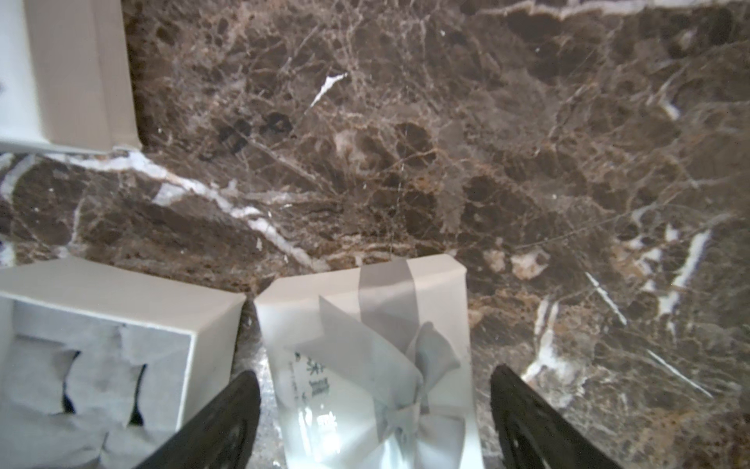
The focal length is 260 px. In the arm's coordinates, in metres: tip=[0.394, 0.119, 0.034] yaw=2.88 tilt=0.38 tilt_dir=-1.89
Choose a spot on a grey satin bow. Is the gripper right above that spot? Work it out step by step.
Grey satin bow: at (383, 356)
Spot straight below the gripper: (375, 383)
Gap right in the image ≈ 0.003 m
Gap up in the image ≈ 0.013 m
Image right, in the arm's axes = (cos(yaw), sin(yaw)) = (cos(2.88), sin(2.88)) = (-0.966, 0.259)
Image up, in the arm's axes = (-sin(yaw), cos(yaw)) = (-0.259, -0.966)
Move = gap right · image right + gap up · image up = 0.003 · (-0.966, 0.259) + 0.013 · (-0.259, -0.966) = (-0.006, -0.012) m
New position = tip + move = (0.394, 0.119) + (-0.006, -0.012) = (0.388, 0.107) m
Length of the move = √((-0.006)² + (-0.012)²) = 0.013 m
Lined up (within 0.02 m)? 0.013 < 0.02, so yes
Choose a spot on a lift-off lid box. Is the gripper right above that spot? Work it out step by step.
Lift-off lid box: at (122, 284)
Spot straight below the gripper: (375, 383)
Gap right in the image ≈ -0.094 m
Gap up in the image ≈ 0.032 m
Image right, in the arm's axes = (cos(yaw), sin(yaw)) = (cos(2.88), sin(2.88)) = (-0.966, 0.259)
Image up, in the arm's axes = (-sin(yaw), cos(yaw)) = (-0.259, -0.966)
Move = gap right · image right + gap up · image up = -0.094 · (-0.966, 0.259) + 0.032 · (-0.259, -0.966) = (0.083, -0.055) m
New position = tip + move = (0.394, 0.119) + (0.083, -0.055) = (0.477, 0.064) m
Length of the move = √(0.083² + (-0.055)²) = 0.100 m
Lined up (within 0.02 m)? 0.100 ≥ 0.02, so no
